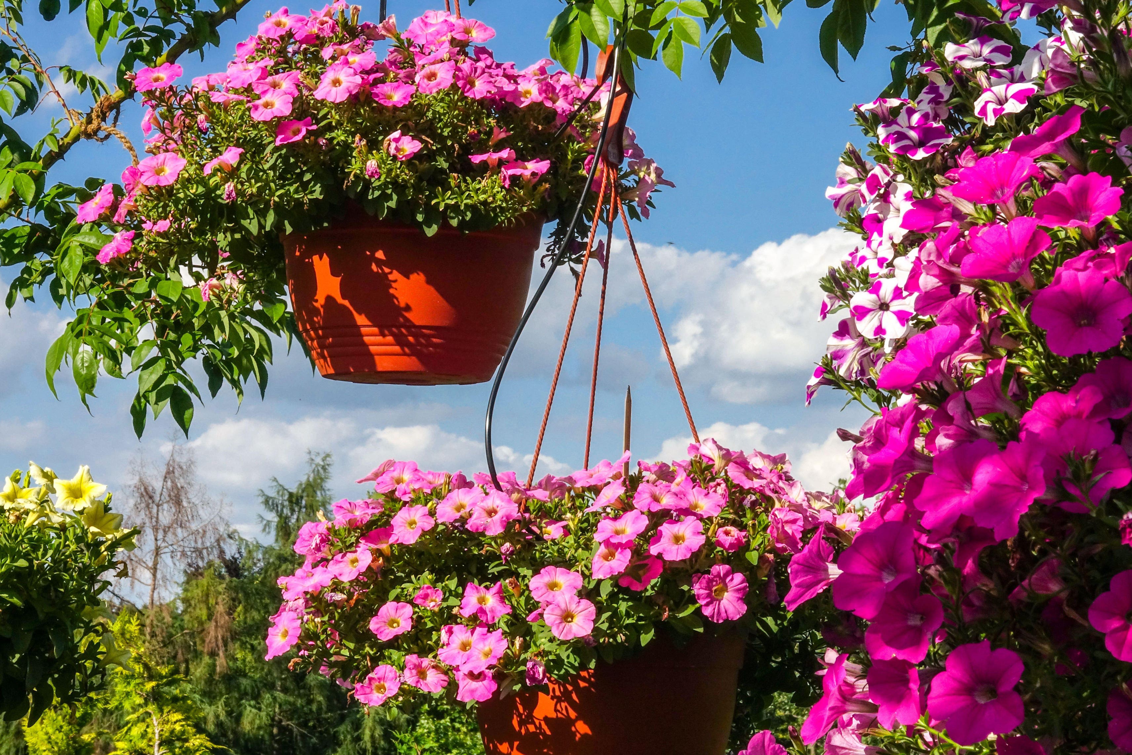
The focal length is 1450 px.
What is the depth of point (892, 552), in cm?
97.6
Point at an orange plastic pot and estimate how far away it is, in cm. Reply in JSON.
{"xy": [408, 298], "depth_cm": 154.6}
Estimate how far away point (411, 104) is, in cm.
150.7
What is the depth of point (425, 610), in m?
1.349
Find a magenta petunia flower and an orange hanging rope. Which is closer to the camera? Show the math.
Magenta petunia flower: at (977, 693), depth ≈ 94.7 cm
Orange hanging rope: at (569, 319), depth ≈ 139.1 cm
Comparison: 94.7 < 139.1
Closer to the camera: magenta petunia flower
